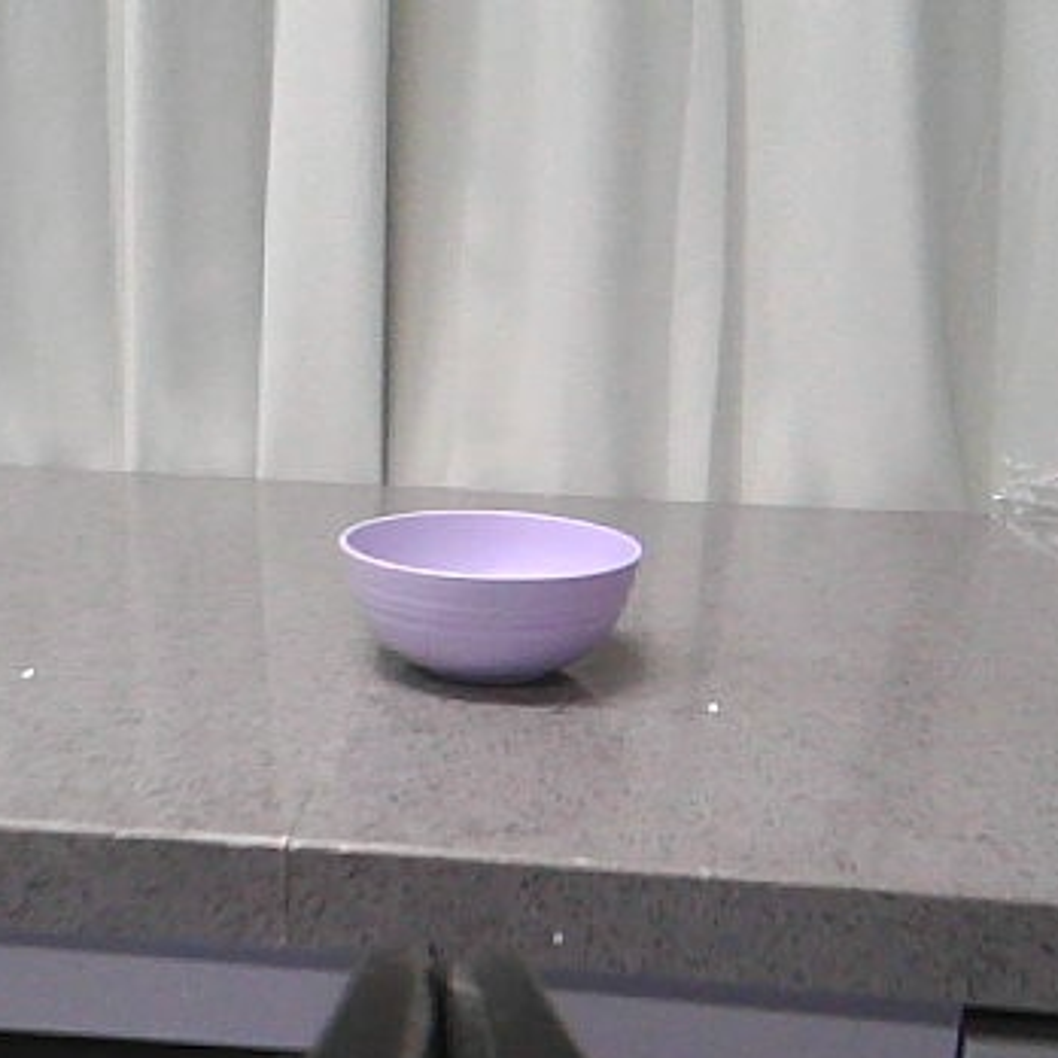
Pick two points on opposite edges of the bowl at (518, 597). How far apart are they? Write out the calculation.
True size ~ 11.4 cm
Edge pixels: (357, 597), (627, 597)
Size in the image = 627 - 357 = 270 px
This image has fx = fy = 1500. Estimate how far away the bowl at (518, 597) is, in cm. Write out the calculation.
Depth = focal length * true size / size in the image = 1500 * 11.4 / 270 = 63.3 cm
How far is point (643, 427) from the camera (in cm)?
108.0
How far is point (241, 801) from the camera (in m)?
0.52
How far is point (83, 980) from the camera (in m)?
0.53
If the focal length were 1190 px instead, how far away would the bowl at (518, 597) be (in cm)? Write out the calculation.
Depth = focal length * true size / size in the image = 1190 * 11.4 / 270 = 50.2 cm
